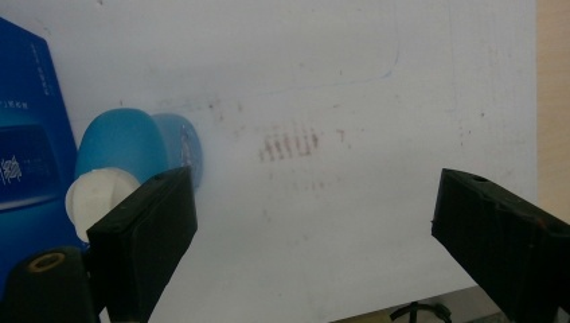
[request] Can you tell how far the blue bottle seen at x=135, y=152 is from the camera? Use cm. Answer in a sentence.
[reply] From the lens, the blue bottle seen at x=135, y=152 is about 16.6 centimeters away.
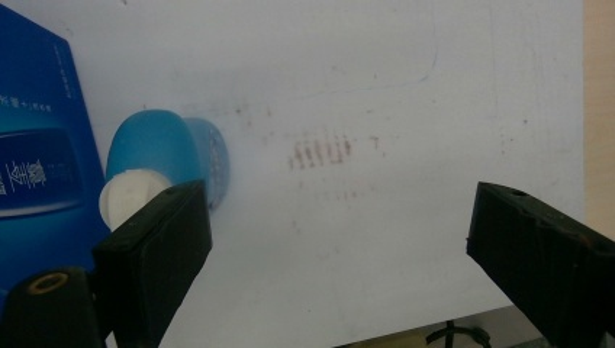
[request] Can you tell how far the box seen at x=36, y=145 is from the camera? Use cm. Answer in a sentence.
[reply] From the lens, the box seen at x=36, y=145 is about 23.2 centimeters away.
